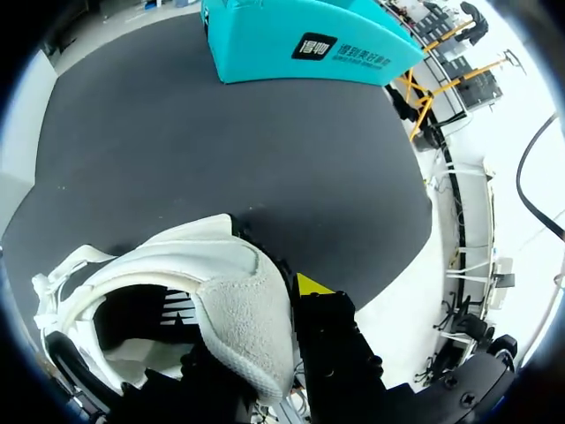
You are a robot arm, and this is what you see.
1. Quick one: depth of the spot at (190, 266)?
76 mm, roughly.
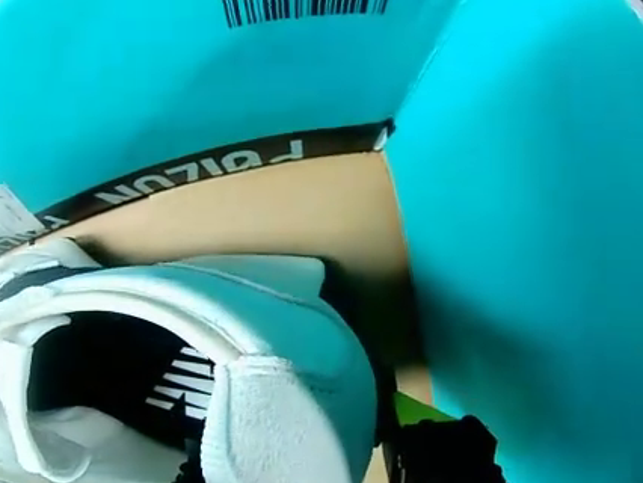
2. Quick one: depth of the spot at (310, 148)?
158 mm, roughly.
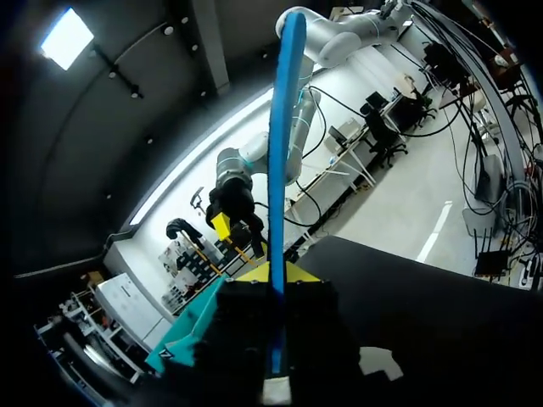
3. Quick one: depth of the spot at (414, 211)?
1327 mm, roughly.
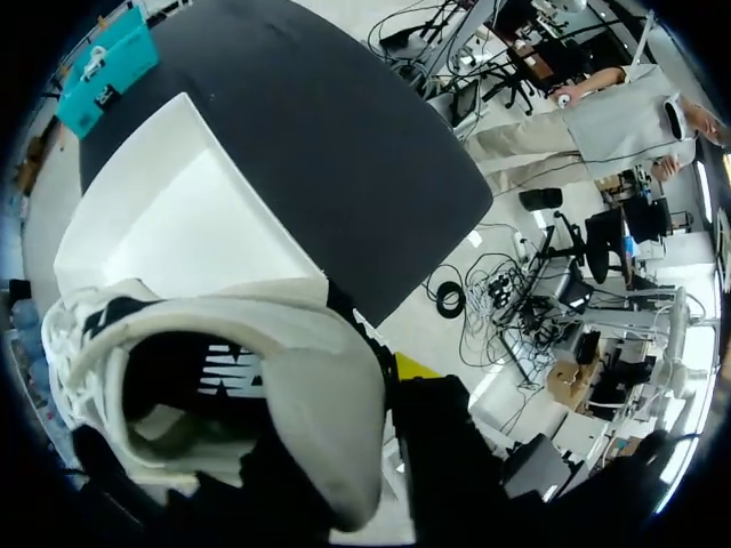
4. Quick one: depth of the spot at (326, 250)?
346 mm, roughly.
